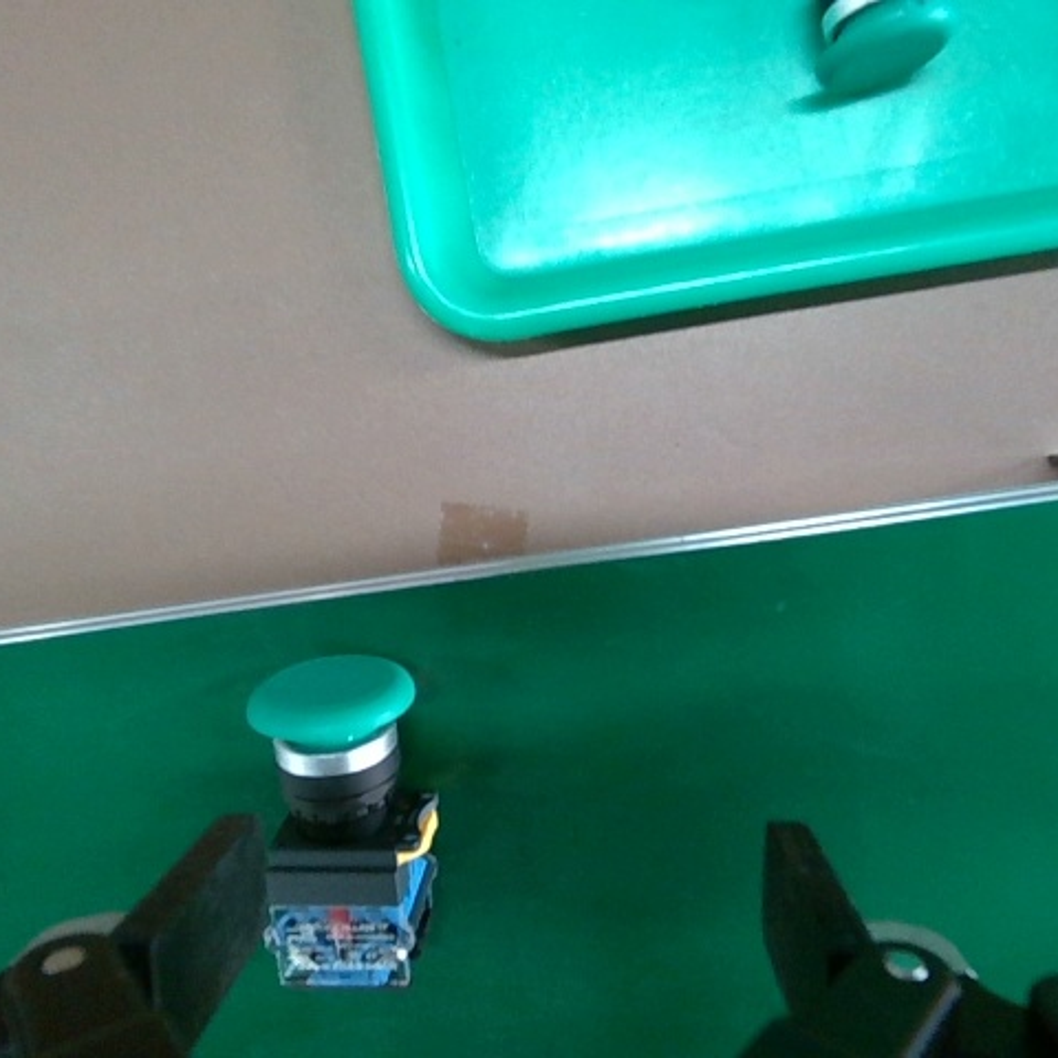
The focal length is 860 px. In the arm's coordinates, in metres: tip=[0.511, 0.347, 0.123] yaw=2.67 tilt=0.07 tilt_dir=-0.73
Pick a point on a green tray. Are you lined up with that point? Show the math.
Green tray: at (600, 159)
Going straight down, the gripper lands at: (550, 739)
Offset right in the picture ≈ 0.014 m
Offset up in the picture ≈ 0.166 m
Picture right, in the arm's axes = (cos(yaw), sin(yaw)) = (cos(2.67), sin(2.67)) = (-0.891, 0.454)
Picture up, in the arm's axes = (-sin(yaw), cos(yaw)) = (-0.454, -0.891)
Move = offset right * picture right + offset up * picture up = 0.014 * (-0.891, 0.454) + 0.166 * (-0.454, -0.891) = (-0.088, -0.142) m
Target = tip + move = (0.511, 0.347) + (-0.088, -0.142) = (0.423, 0.205) m
Length of the move = sqrt((-0.088)^2 + (-0.142)^2) = 0.167 m
Lined up (within 0.02 m)? 0.167 >= 0.02, so no
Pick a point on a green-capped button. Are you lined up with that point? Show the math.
Green-capped button: at (325, 704)
Going straight down, the gripper lands at: (550, 739)
Offset right in the picture ≈ -0.052 m
Offset up in the picture ≈ 0.016 m
Picture right, in the arm's axes = (cos(yaw), sin(yaw)) = (cos(2.67), sin(2.67)) = (-0.891, 0.454)
Picture up, in the arm's axes = (-sin(yaw), cos(yaw)) = (-0.454, -0.891)
Move = offset right * picture right + offset up * picture up = -0.052 * (-0.891, 0.454) + 0.016 * (-0.454, -0.891) = (0.039, -0.038) m
Target = tip + move = (0.511, 0.347) + (0.039, -0.038) = (0.550, 0.309) m
Length of the move = sqrt(0.039^2 + (-0.038)^2) = 0.054 m
Lined up (within 0.02 m)? 0.054 >= 0.02, so no
